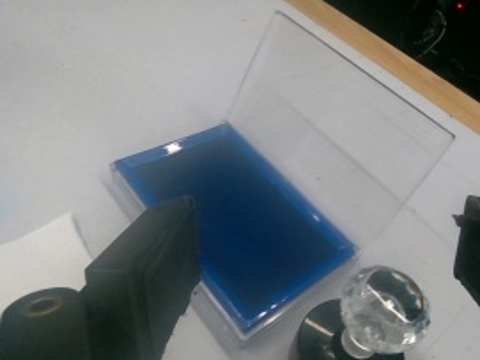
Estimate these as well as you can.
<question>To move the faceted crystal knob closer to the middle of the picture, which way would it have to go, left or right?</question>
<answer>left</answer>
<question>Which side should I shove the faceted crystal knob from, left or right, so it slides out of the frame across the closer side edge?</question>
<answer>left</answer>
